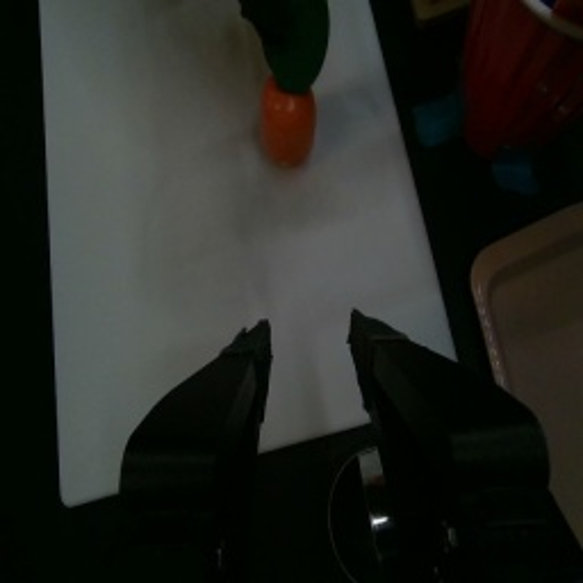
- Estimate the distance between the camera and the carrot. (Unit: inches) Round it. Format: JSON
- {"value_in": 9}
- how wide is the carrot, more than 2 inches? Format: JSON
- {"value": false}
